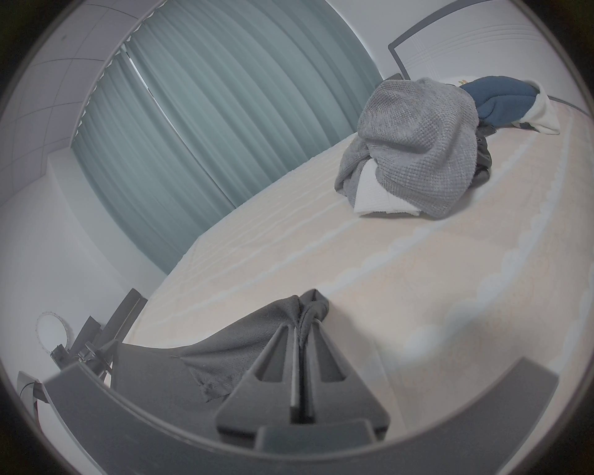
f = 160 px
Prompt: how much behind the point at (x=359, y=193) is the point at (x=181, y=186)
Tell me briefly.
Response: by 110.4 cm

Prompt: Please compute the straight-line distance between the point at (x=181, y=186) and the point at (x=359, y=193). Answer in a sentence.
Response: It comes to 166.9 cm.

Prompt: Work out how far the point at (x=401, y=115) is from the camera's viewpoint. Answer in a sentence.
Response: It's 12.3 cm away.

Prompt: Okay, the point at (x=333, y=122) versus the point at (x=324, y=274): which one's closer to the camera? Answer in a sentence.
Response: The point at (x=324, y=274) is in front.

